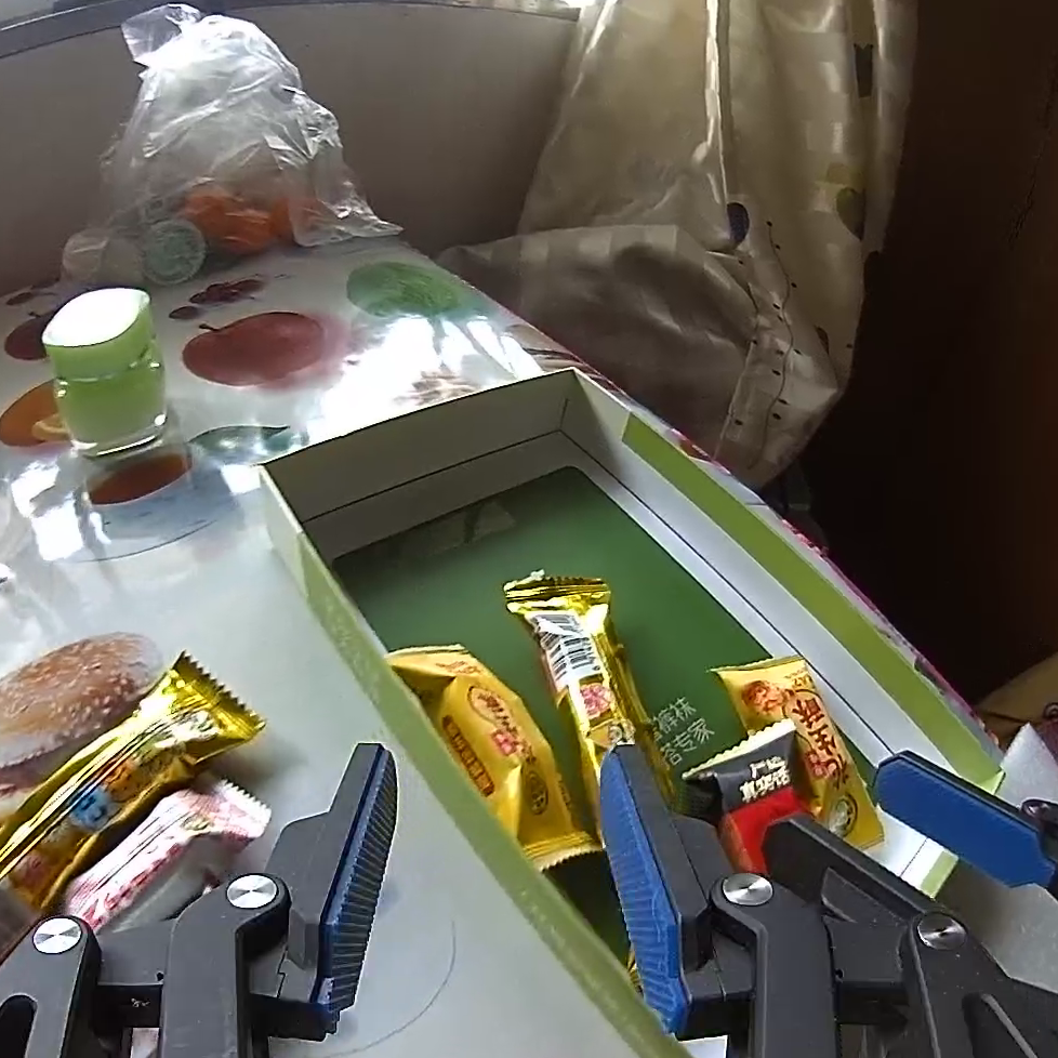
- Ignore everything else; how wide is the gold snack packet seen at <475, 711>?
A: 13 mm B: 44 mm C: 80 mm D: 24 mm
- D
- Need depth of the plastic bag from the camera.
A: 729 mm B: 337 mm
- B
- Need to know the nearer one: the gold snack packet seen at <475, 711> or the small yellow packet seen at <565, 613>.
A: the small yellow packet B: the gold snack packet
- B
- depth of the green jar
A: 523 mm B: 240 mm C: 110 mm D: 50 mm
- B
